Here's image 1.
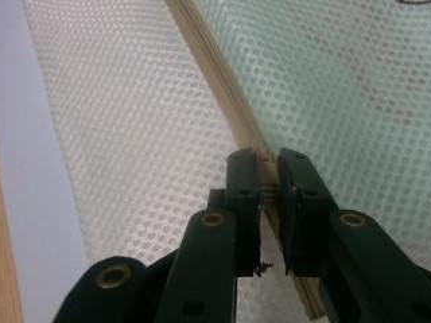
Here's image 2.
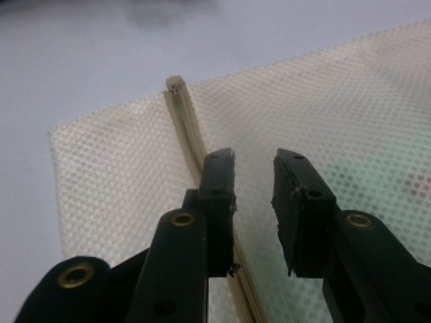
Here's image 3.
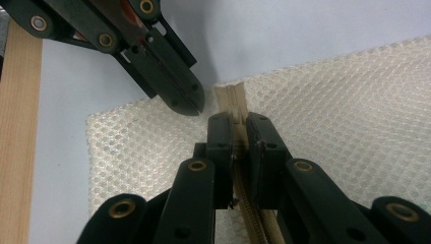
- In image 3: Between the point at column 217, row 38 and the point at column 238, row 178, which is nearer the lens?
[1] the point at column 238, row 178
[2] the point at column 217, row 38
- [1] the point at column 238, row 178
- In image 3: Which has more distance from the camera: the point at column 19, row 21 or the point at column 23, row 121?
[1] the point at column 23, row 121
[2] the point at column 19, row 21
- [1] the point at column 23, row 121
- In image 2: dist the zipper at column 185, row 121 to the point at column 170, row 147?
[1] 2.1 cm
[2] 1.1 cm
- [1] 2.1 cm
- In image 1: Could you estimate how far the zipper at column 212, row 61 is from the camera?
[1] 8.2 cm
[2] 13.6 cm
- [2] 13.6 cm
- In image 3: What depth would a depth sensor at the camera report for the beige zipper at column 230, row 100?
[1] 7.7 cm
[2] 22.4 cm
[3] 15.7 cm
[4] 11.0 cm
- [4] 11.0 cm
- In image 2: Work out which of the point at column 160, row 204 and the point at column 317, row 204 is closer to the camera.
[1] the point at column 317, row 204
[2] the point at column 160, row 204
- [1] the point at column 317, row 204
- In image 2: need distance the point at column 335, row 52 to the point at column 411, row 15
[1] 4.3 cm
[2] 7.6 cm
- [2] 7.6 cm
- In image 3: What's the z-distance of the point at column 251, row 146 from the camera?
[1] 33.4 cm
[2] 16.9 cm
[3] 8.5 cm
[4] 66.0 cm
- [3] 8.5 cm
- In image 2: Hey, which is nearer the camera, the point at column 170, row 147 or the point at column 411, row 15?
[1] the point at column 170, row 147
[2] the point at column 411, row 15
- [1] the point at column 170, row 147
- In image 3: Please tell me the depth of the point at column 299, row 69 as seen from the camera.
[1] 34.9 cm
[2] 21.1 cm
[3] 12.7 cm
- [3] 12.7 cm
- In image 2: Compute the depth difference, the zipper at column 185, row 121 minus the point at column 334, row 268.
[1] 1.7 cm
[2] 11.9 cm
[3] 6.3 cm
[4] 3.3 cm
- [2] 11.9 cm
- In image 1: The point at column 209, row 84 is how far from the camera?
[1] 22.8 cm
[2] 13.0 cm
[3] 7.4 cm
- [2] 13.0 cm
